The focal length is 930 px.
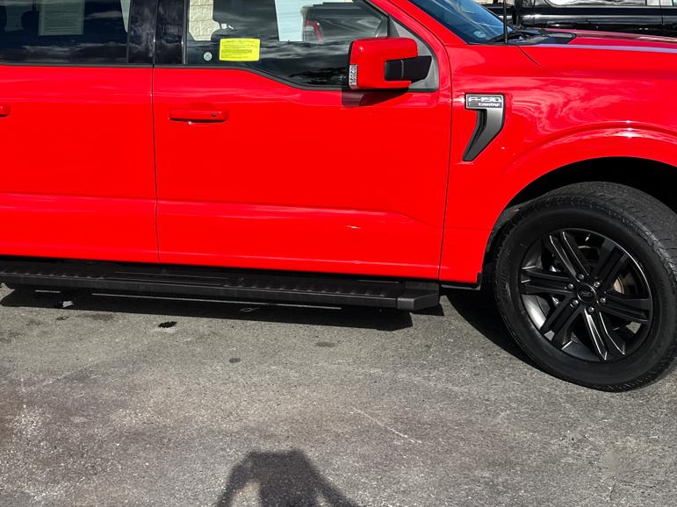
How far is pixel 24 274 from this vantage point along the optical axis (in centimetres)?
439

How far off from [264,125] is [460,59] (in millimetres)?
878

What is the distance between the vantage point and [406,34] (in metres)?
3.98

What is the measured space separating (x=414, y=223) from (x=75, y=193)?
159 cm

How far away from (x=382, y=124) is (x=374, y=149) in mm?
111

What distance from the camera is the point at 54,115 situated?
417cm

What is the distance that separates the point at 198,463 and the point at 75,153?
1.61 meters

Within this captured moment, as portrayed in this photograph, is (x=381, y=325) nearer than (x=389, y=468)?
No

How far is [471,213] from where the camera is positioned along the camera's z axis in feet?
13.3

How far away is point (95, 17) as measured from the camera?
4.22 m

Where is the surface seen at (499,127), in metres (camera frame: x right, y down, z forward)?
(0.66, -0.53, 3.92)

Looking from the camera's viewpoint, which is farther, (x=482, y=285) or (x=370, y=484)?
(x=482, y=285)

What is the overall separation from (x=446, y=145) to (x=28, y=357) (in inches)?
88.8

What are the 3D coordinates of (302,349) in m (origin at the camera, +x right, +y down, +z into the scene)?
(-0.18, 0.46, 4.56)

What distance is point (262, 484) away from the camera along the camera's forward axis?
3326mm

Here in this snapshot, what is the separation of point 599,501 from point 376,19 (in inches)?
82.2

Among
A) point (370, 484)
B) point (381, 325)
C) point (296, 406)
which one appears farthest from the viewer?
point (381, 325)

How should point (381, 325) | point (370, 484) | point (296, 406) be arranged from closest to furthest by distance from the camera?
1. point (370, 484)
2. point (296, 406)
3. point (381, 325)

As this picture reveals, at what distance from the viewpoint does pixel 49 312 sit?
5.09 meters

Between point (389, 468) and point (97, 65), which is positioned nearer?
point (389, 468)

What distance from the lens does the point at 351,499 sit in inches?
128

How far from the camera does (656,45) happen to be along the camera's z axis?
4.24 meters

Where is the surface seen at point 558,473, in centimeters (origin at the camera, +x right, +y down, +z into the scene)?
(77, 77, 348)
